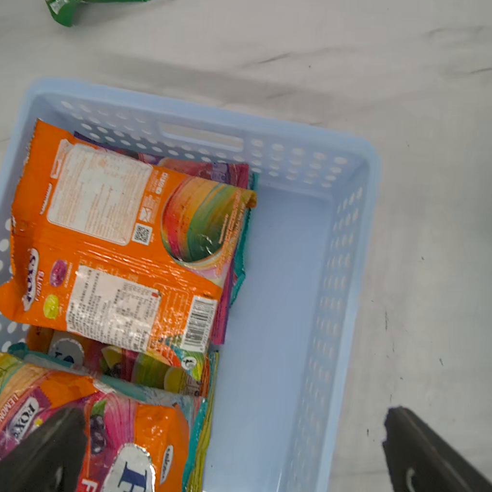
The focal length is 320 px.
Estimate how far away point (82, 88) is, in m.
0.238
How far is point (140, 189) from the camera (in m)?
0.235
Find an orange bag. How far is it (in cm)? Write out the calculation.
Pixel: (126, 231)
Endpoints: (12, 216), (223, 284)
Apparent size = sqrt((223 - 12)**2 + (284 - 216)**2) = 222 px
Actual size ~ 16.0 cm
Depth = focal length * actual size / apparent size = 320 * 16.0 / 222 = 23.1 cm
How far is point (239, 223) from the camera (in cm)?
23.4
